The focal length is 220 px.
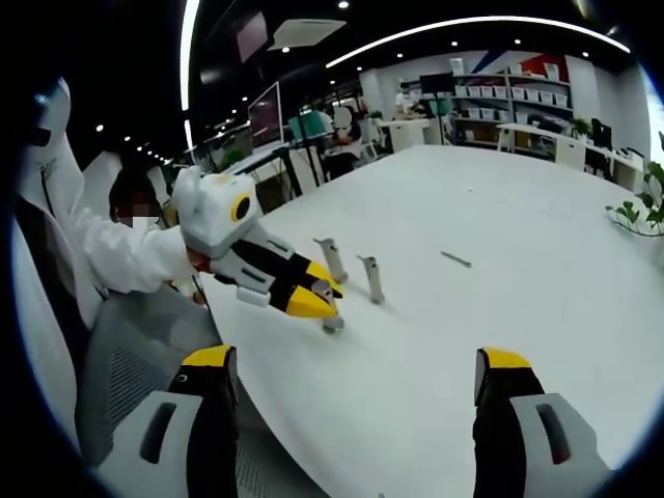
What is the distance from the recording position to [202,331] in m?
0.28

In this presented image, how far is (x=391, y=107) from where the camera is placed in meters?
4.82

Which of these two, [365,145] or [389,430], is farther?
[365,145]

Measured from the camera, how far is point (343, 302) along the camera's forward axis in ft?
0.92

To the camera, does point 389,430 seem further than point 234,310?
No

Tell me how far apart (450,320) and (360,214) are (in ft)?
1.06

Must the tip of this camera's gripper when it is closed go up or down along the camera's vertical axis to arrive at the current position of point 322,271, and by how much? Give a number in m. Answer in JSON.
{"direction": "up", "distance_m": 0.043}

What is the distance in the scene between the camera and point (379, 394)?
0.17 metres

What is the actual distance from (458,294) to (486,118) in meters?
5.34

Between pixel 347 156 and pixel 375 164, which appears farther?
pixel 347 156

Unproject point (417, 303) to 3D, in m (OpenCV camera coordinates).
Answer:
(0.086, 0.059, 0.248)

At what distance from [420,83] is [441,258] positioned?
413.8 cm

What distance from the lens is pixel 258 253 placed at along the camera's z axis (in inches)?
8.72

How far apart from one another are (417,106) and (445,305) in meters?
4.84

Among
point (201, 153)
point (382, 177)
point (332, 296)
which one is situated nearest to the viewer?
point (332, 296)

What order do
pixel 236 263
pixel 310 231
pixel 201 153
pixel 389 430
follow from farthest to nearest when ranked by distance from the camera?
pixel 201 153 > pixel 310 231 > pixel 236 263 > pixel 389 430

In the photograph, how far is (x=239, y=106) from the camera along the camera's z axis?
386.8 centimetres

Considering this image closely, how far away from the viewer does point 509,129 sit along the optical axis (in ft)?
6.02

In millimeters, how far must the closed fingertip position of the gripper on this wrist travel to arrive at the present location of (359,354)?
97

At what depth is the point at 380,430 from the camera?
0.14 meters

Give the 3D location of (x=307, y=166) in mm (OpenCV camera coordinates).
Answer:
(-387, -893, 2107)

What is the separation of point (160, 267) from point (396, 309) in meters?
0.29

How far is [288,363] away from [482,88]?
5.61m

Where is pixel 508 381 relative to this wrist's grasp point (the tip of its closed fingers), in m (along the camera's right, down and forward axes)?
(0.063, -0.009, -0.065)

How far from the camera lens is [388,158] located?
2.971 ft

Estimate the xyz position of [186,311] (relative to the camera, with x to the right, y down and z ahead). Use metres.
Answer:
(-0.257, 0.093, 0.278)

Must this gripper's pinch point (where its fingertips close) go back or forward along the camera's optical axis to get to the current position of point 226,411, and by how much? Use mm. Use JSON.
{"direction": "back", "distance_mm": 67}
